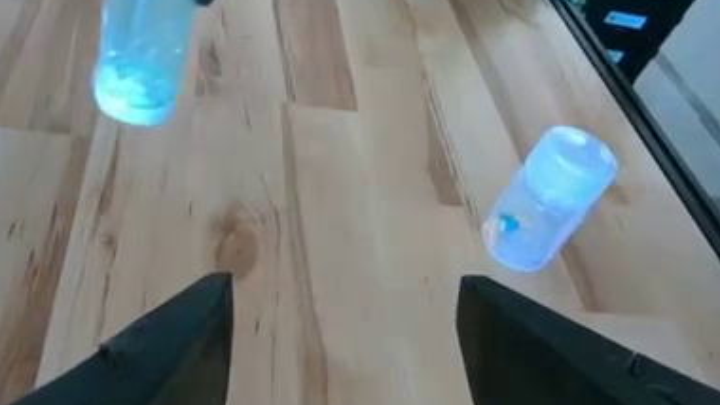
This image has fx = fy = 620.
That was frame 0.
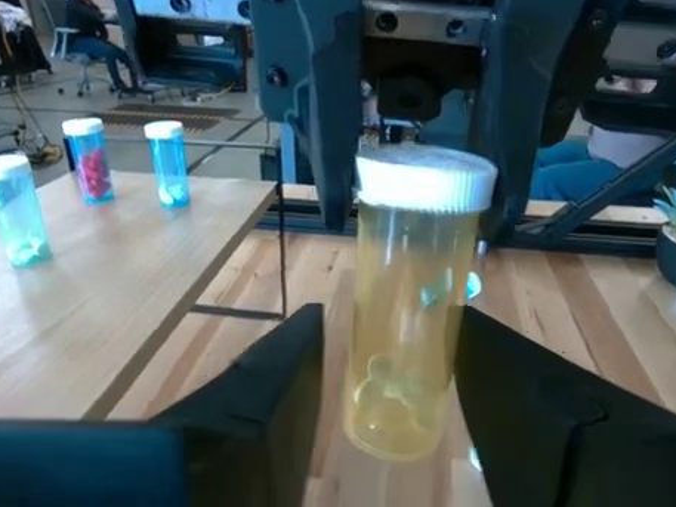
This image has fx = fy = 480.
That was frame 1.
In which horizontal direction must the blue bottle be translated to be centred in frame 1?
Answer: right
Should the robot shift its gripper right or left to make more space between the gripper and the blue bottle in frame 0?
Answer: left
